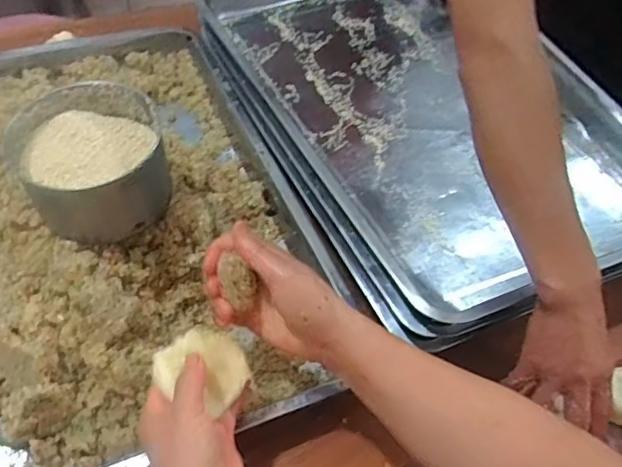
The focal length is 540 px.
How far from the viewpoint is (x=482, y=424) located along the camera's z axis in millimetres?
363

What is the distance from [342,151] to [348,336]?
32.5 centimetres

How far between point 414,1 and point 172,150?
0.485m

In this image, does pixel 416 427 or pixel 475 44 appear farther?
pixel 475 44

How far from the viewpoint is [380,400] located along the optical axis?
1.301ft

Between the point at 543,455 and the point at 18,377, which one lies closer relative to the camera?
the point at 543,455

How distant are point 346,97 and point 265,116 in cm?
13.0

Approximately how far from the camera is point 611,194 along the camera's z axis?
2.324ft

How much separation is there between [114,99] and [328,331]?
1.053 ft

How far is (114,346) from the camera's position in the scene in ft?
1.517

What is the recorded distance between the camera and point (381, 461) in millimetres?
485

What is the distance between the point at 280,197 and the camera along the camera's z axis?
624 millimetres

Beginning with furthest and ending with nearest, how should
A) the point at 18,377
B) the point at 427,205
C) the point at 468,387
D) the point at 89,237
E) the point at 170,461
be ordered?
the point at 427,205, the point at 89,237, the point at 18,377, the point at 468,387, the point at 170,461

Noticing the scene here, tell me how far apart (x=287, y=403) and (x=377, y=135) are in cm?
37.1

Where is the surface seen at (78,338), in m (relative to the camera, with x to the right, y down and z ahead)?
(-0.211, 0.095, 0.457)

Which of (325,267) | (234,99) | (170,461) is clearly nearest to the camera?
(170,461)

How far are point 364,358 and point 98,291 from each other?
23.6cm

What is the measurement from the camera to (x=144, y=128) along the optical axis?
1.744ft

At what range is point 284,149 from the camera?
63.5 cm

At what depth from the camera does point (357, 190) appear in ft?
2.058

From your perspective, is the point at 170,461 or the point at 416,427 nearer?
the point at 170,461

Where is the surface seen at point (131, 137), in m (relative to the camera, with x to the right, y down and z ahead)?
(-0.177, -0.091, 0.527)

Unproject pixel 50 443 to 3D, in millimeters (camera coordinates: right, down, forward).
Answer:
(-231, 185, 432)
